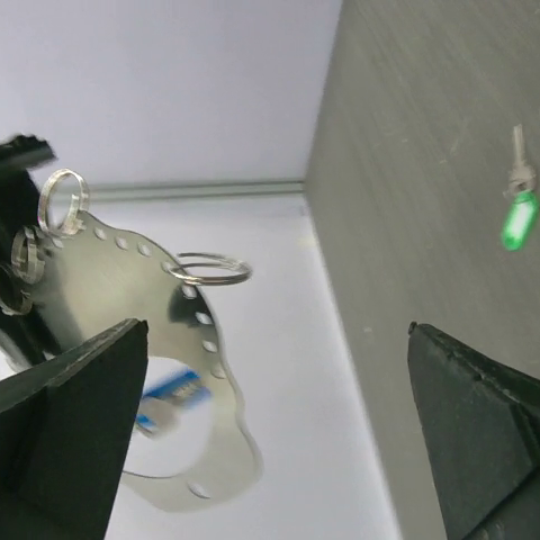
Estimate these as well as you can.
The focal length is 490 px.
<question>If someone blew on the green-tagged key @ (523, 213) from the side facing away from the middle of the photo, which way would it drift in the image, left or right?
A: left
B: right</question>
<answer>A</answer>
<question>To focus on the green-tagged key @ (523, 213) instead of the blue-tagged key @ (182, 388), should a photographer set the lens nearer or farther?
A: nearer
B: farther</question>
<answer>B</answer>
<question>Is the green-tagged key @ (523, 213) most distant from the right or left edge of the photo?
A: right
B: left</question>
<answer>B</answer>
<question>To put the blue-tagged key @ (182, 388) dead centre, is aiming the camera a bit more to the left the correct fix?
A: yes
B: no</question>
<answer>A</answer>
